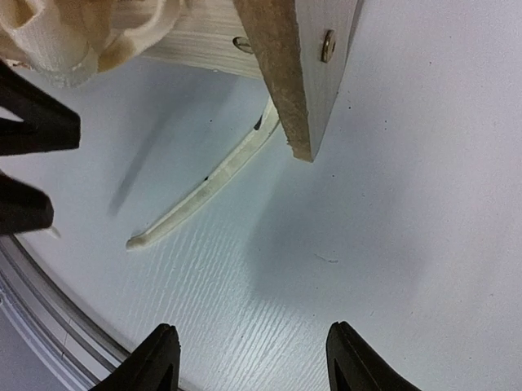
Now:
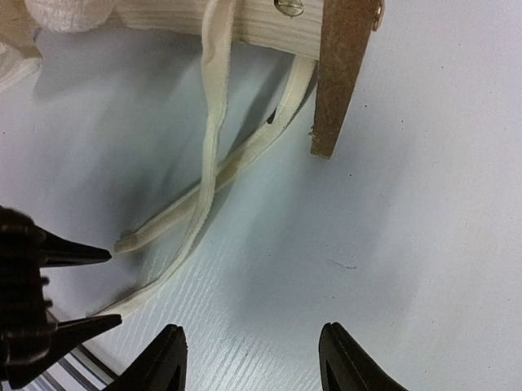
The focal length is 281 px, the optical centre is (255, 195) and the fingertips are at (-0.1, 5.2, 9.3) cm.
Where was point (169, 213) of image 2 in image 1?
[172, 215]
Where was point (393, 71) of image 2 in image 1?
[378, 71]
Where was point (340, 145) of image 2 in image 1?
[323, 147]
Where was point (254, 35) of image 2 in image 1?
[225, 66]
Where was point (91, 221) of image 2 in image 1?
[105, 223]
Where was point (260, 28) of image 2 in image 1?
[228, 61]
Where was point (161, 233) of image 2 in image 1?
[167, 232]
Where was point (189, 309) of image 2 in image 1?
[192, 297]
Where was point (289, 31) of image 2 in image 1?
[252, 64]
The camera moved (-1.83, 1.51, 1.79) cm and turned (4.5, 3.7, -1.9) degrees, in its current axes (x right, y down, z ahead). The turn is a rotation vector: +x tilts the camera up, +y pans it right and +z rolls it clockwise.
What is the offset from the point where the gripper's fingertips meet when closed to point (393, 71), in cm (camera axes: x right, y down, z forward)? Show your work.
Same point in image 1: (378, 71)
Lens distortion: too large to triangulate
Estimated depth ≈ 16.9 cm
Right of the camera ≈ 9.8 cm
Down from the camera ≈ -8.8 cm
From the fingertips = (right, down, depth) − fingertips = (9.8, -8.8, 16.9) − (-0.1, 5.2, 9.3) = (9.9, -14.0, 7.6) cm
Would closing now pinch that exact spot? no
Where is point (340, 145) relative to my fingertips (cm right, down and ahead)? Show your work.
Same point in image 1: (323, 147)
Lens distortion: small
With the camera's turn undone = (323, 147) rotated by (-4.5, -3.7, 1.9) degrees = (305, 172)
Disparity in x = 305 − 340 = -35 px
Pixels from centre = 305 − 255 = 50 px
Depth = (focal length × move right − pixels from centre × move ahead) ÷ disparity = (281 × (-1.83) − 50 × 1.79) ÷ (-35) = (-514.23 − 89.5) ÷ (-35) = -603.73 ÷ (-35) = 17.2 cm
Right of the camera ≈ 5.5 cm
Down from the camera ≈ -3.3 cm
From the fingertips = (right, down, depth) − fingertips = (5.5, -3.3, 17.2) − (-0.1, 5.2, 9.3) = (5.6, -8.5, 7.9) cm
Would closing now pinch that exact spot? no
